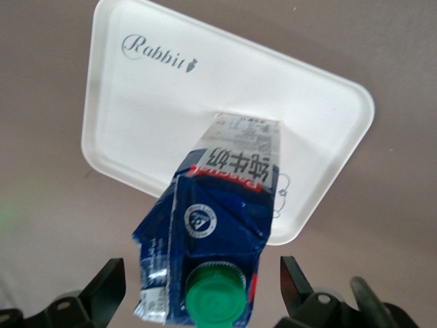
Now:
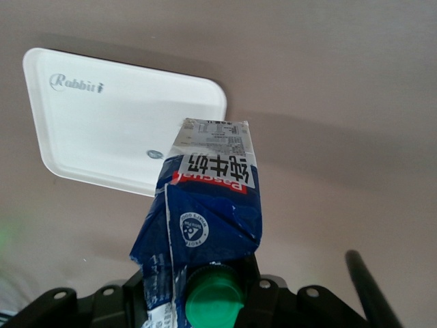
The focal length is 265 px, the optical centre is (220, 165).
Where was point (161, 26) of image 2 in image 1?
out of view
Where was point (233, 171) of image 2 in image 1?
moved
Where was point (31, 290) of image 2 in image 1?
[18, 292]
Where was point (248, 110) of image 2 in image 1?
[392, 139]
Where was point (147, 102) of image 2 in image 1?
[252, 99]
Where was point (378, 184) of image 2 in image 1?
out of view
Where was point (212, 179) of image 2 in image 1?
moved
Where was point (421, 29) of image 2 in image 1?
out of view
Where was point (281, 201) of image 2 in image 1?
[387, 263]
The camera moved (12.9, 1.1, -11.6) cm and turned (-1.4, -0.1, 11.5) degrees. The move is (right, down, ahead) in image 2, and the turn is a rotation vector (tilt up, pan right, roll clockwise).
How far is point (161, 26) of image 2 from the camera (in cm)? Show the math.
Match in image 1: out of view, so can't triangulate
Depth by eye ~ 34.9 cm
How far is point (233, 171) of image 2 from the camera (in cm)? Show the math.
Match in image 1: it moved, so can't triangulate
Depth by eye ~ 17.2 cm
